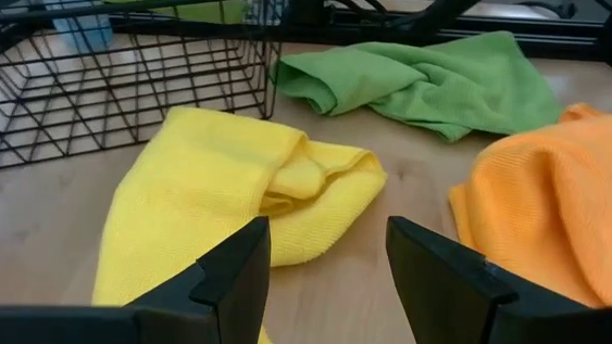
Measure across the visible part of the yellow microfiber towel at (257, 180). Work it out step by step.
Physical span ~ 18.9 cm
Edge pixels: (108, 216), (372, 153)
Apparent span = sqrt((372 - 108)**2 + (216 - 153)**2) = 271 px
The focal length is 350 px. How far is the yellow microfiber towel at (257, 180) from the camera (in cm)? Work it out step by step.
Distance from the camera = focal length * physical span / apparent span = 350 * 18.9 / 271 = 24.4 cm
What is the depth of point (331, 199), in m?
0.231
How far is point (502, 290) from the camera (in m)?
0.062
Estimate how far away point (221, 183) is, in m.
0.214
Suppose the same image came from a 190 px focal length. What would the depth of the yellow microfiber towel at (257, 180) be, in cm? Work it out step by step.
Distance from the camera = focal length * physical span / apparent span = 190 * 18.9 / 271 = 13.3 cm
